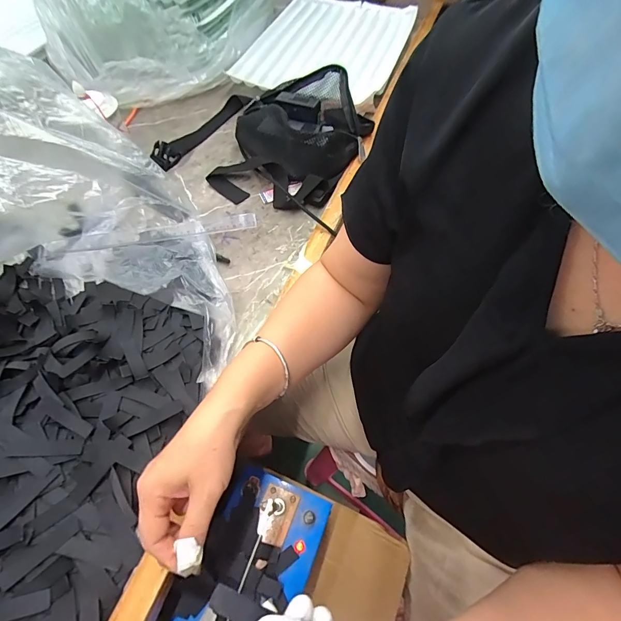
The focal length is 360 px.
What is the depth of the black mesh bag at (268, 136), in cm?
63.3
